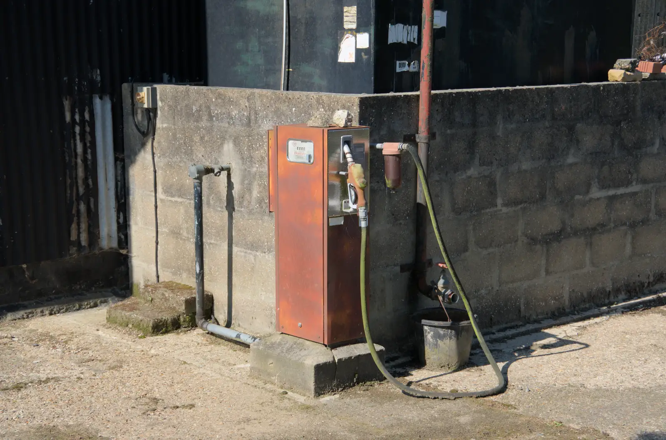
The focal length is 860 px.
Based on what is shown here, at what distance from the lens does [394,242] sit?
6.21 m

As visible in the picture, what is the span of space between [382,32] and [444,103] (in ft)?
2.26

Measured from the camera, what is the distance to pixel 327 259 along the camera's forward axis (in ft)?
18.4

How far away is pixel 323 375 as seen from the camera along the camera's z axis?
18.3ft

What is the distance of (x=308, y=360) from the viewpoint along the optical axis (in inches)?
221

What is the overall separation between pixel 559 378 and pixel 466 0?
3.03 meters

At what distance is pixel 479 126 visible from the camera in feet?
21.6

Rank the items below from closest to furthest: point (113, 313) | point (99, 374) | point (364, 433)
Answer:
point (364, 433), point (99, 374), point (113, 313)

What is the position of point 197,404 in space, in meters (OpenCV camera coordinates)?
(-0.86, 1.18, 5.46)

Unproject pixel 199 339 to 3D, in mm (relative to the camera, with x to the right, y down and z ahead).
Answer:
(-1067, 953, 6832)

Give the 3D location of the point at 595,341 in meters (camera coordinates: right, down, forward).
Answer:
(2.10, 0.97, 6.86)

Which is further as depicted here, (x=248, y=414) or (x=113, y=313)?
(x=113, y=313)

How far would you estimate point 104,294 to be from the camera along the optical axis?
792 cm

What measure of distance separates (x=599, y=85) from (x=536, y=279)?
1790 mm

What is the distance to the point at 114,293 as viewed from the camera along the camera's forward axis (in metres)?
7.98

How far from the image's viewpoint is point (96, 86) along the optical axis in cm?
759

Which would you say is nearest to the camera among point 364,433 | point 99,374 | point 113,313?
point 364,433

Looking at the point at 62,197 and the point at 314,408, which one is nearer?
the point at 314,408

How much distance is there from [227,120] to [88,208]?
1841 mm

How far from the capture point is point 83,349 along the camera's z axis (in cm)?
661

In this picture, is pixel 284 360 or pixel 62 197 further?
pixel 62 197

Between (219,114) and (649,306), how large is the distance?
434 centimetres

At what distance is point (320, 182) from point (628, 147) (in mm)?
3547
